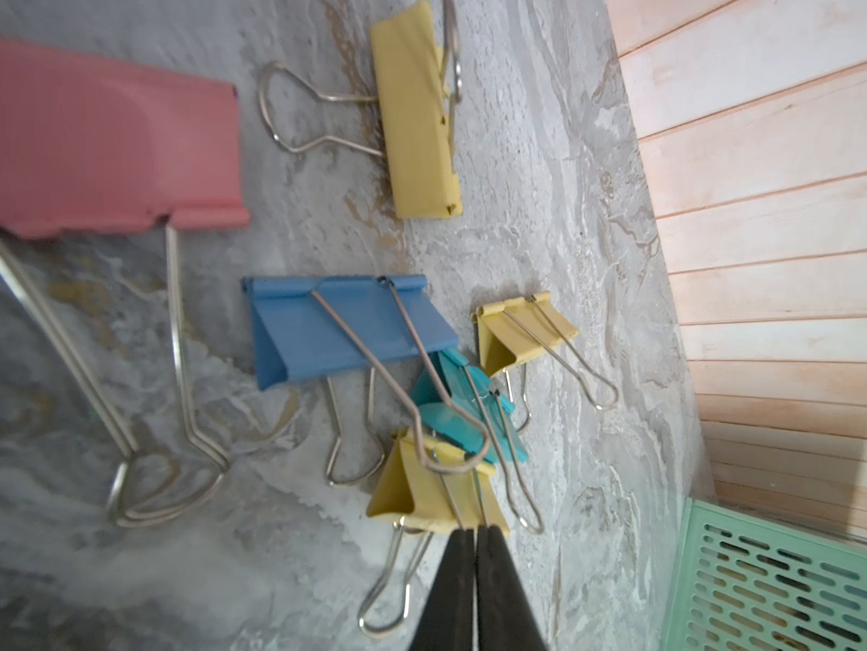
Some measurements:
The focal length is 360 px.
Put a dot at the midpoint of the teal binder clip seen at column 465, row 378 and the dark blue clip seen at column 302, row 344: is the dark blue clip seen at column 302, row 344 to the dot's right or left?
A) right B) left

B

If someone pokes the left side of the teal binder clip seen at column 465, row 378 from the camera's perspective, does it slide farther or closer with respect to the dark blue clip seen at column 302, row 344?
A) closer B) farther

B

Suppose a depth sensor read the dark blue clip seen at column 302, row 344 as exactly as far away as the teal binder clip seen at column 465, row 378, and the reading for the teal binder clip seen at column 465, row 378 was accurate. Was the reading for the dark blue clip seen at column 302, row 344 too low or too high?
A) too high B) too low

A

